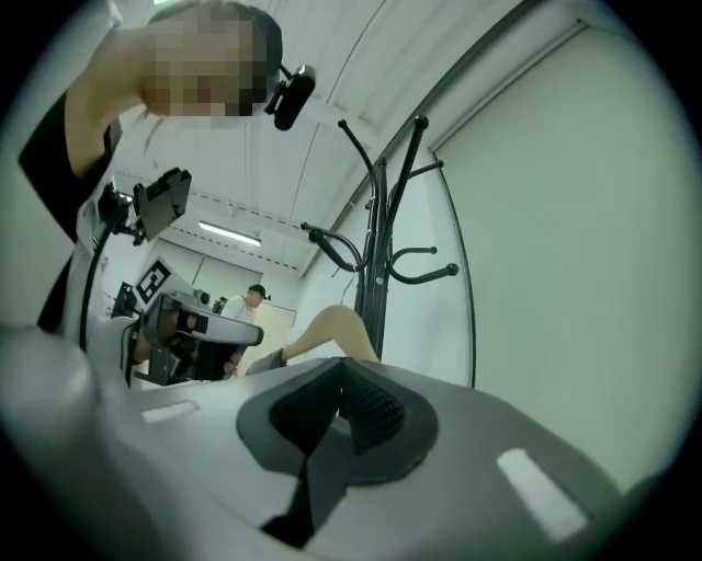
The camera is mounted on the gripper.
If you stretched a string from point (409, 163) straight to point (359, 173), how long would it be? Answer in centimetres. Approximately 146.1 cm
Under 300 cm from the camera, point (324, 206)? Yes
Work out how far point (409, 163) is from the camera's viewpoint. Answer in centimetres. Approximately 20.4 cm
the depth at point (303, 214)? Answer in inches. Approximately 90.9 in
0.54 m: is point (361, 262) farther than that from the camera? No
